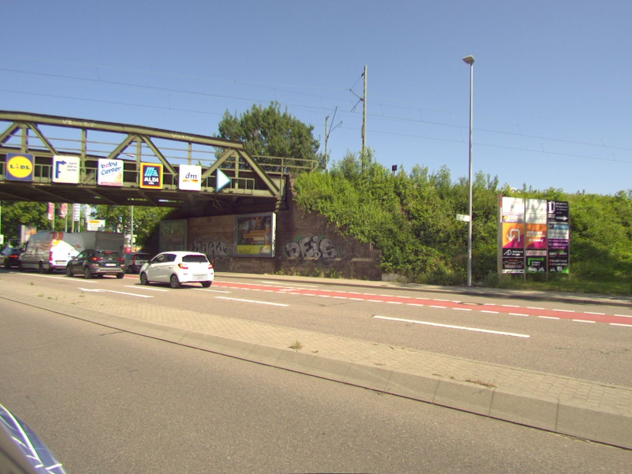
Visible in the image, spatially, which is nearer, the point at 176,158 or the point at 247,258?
the point at 176,158

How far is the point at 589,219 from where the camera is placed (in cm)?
2591

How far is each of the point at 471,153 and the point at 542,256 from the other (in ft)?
18.8

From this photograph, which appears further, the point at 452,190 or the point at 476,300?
the point at 452,190

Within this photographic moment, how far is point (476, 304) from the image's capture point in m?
11.9

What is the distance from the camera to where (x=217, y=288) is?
17.4 m

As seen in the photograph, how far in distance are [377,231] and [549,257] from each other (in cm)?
858

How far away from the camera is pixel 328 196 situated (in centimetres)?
2397

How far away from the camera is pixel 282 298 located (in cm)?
1315

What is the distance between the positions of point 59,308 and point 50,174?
59.8 ft

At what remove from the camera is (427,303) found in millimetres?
11991

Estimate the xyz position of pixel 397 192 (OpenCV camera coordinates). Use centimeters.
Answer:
(543, -284, 2576)

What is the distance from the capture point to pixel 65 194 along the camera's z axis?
28324 mm

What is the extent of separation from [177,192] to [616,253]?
2793 cm

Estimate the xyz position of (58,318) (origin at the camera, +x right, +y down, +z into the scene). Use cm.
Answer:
(-536, 165, 851)

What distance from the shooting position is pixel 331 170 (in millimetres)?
26507

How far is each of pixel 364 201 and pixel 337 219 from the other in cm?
228

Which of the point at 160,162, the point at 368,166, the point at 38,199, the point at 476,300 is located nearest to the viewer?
the point at 476,300

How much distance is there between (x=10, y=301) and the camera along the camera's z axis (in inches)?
437

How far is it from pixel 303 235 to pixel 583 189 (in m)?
24.8

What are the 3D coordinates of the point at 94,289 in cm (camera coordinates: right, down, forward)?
(-851, 196, 1564)

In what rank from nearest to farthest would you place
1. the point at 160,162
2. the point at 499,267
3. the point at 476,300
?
the point at 476,300 < the point at 499,267 < the point at 160,162

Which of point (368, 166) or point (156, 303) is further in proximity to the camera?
point (368, 166)
